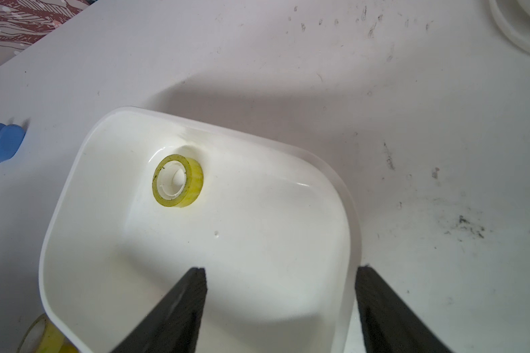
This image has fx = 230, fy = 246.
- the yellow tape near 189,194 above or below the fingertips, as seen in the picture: above
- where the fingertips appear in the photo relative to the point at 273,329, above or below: above
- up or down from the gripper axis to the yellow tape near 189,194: down
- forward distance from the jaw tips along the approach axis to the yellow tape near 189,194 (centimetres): 11
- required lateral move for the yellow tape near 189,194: left
